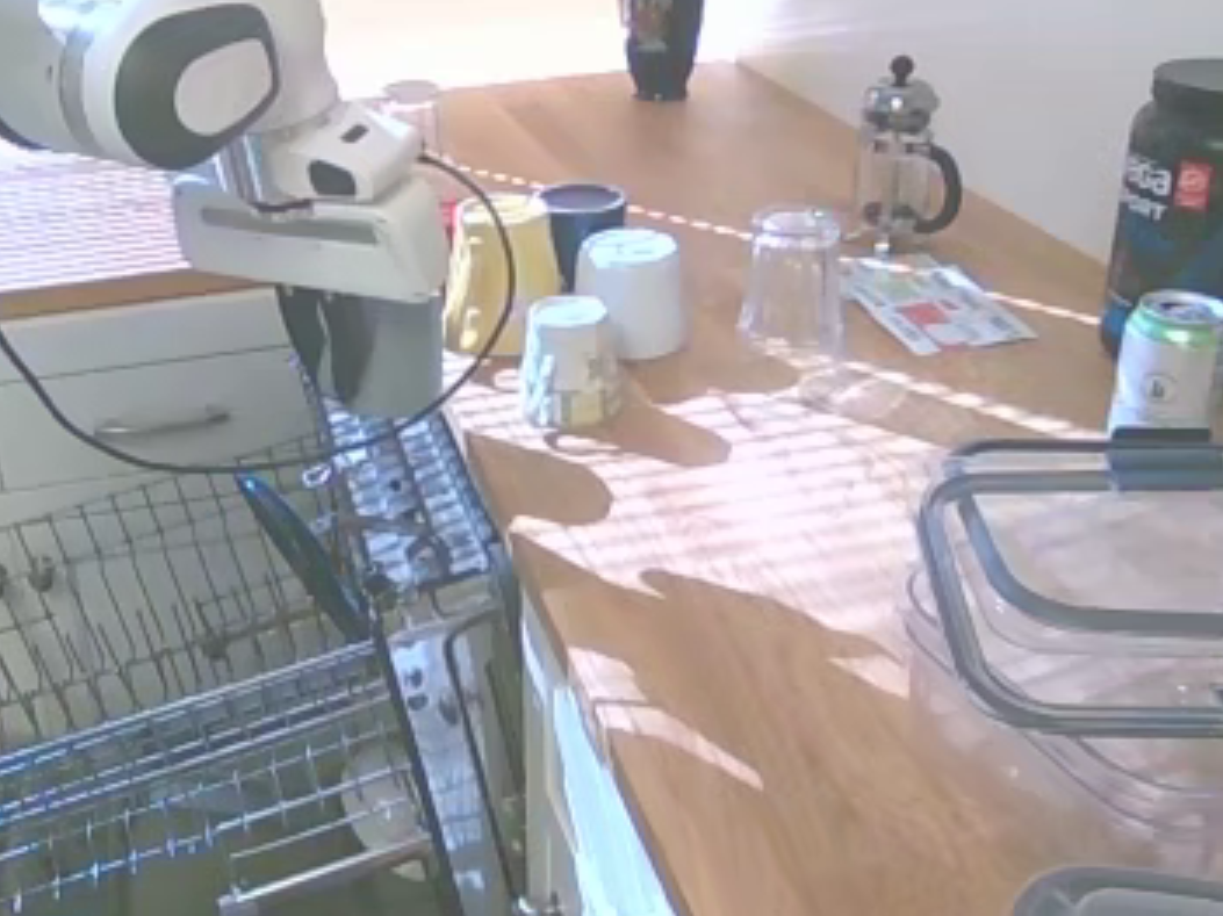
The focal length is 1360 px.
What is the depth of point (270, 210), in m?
0.859
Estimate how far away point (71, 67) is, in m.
0.738
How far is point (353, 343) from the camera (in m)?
0.932
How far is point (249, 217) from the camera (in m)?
0.896
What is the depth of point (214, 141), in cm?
74.8
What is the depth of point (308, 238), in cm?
87.4
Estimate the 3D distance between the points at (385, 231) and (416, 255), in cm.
2.4
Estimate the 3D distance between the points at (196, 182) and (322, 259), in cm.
10.2
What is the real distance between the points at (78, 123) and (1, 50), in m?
0.072
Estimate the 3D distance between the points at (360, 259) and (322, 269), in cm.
3.5
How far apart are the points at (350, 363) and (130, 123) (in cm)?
27.5
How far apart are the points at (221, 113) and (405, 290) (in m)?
0.175
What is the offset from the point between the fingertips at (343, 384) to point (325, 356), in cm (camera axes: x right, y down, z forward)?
-1.1, -2.0, -1.6
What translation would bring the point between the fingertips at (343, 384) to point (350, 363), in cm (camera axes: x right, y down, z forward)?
0.6, -1.6, -2.5
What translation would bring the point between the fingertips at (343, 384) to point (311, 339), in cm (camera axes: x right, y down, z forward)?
-2.0, -3.3, -2.6
